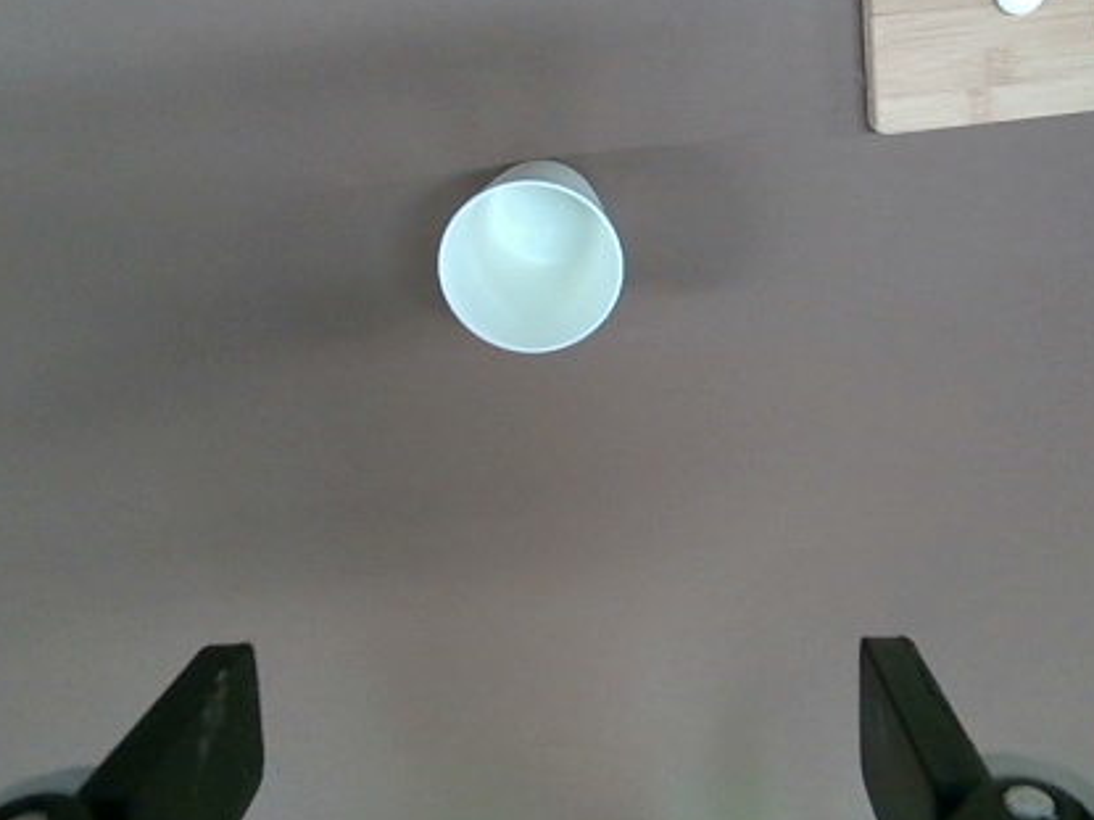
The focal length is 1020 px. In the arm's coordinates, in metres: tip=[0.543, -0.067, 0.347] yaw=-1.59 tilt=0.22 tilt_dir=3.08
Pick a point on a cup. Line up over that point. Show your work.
Cup: at (528, 254)
Where the gripper would land: (597, 208)
Offset right in the picture ≈ -0.035 m
Offset up in the picture ≈ -0.038 m
Picture right, in the arm's axes = (cos(yaw), sin(yaw)) = (cos(-1.59), sin(-1.59)) = (-0.019, -1.000)
Picture up, in the arm's axes = (-sin(yaw), cos(yaw)) = (1.000, -0.019)
Move = offset right × picture right + offset up × picture up = -0.035 × (-0.019, -1.000) + (-0.038) × (1.000, -0.019) = (-0.037, 0.036) m
New position = tip + move = (0.543, -0.067) + (-0.037, 0.036) = (0.506, -0.031) m
Distance to move = √((-0.037)² + 0.036²) = 0.052 m
Already lined up (within 0.02 m)? 0.052 ≥ 0.02, so no
